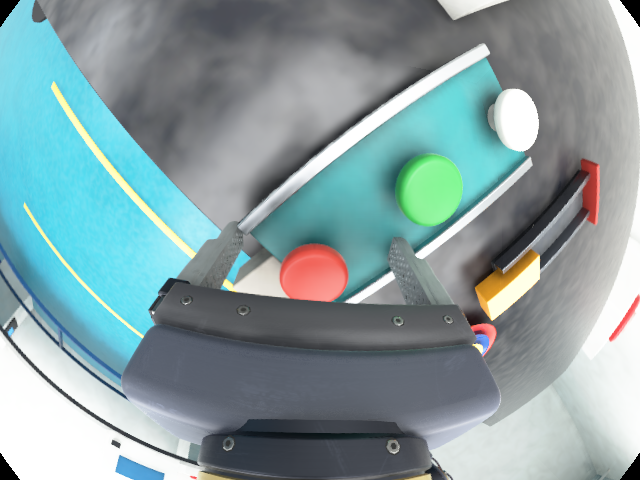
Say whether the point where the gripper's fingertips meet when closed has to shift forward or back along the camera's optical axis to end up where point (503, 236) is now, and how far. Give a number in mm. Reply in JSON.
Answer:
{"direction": "forward", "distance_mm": 47}

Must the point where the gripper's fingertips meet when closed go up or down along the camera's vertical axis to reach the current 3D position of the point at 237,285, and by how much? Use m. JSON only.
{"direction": "down", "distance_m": 0.036}

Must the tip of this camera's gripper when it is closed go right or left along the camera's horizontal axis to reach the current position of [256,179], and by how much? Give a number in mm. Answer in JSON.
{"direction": "left", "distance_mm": 47}

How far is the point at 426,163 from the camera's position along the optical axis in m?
0.11

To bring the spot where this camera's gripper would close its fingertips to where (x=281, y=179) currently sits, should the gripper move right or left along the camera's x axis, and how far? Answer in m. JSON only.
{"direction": "left", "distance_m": 0.027}

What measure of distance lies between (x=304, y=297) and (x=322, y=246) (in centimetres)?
3.6

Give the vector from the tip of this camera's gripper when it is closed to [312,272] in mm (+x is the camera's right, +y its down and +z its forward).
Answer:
(-3, 18, -26)

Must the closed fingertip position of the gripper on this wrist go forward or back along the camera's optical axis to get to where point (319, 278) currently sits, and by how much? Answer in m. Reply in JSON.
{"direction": "back", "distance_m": 0.024}

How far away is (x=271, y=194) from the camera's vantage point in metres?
0.14

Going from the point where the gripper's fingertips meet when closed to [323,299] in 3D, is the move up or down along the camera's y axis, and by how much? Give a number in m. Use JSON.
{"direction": "down", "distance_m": 0.038}

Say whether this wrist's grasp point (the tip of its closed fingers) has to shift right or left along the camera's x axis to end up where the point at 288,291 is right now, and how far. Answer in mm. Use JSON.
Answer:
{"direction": "left", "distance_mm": 18}

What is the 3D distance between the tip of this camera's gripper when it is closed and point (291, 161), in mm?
62

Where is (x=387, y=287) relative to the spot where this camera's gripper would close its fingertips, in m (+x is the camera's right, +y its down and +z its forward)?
(0.071, 0.048, 0.064)

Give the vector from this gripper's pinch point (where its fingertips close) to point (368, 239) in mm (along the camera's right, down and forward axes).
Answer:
(36, -1, -2)

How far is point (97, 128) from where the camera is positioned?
75.0cm

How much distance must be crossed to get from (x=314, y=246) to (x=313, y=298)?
3.6cm

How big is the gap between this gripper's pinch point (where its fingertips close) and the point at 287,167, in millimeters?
60

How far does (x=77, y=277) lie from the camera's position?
3.858 feet

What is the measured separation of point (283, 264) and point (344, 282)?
4.0cm

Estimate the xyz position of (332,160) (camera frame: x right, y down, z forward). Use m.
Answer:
(0.007, -0.046, 0.128)
